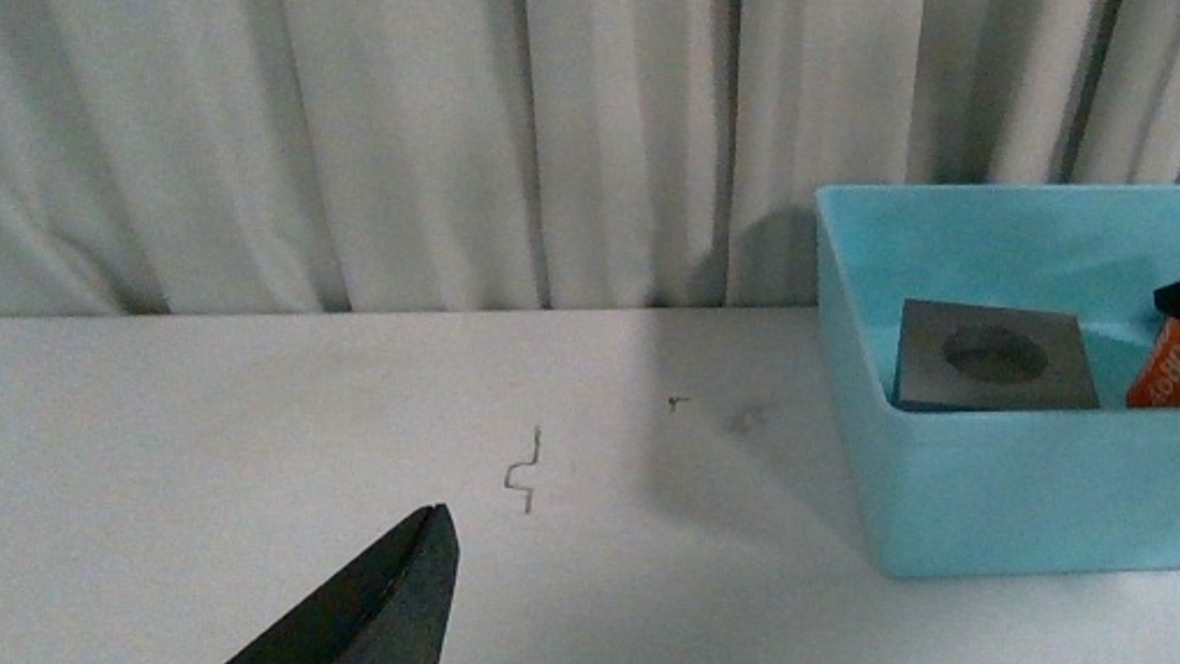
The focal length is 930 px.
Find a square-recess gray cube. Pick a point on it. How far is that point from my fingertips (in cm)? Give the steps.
Where the fingertips would meet: at (810, 516), depth ≈ 10.2 cm
Square-recess gray cube: at (968, 359), depth ≈ 45.8 cm
Forward = object depth - fingertip depth = 45.8 - 10.2 = 35.6 cm
Right of the fingertips ≈ 11.0 cm
Down from the fingertips ≈ -0.2 cm
Straight-line distance = √(forward² + right² + down²) = √(35.6² + 11.0² + (-0.2)²) = 37.3 cm
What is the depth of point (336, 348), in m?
0.59
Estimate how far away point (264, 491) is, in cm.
47.9
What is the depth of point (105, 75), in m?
0.50
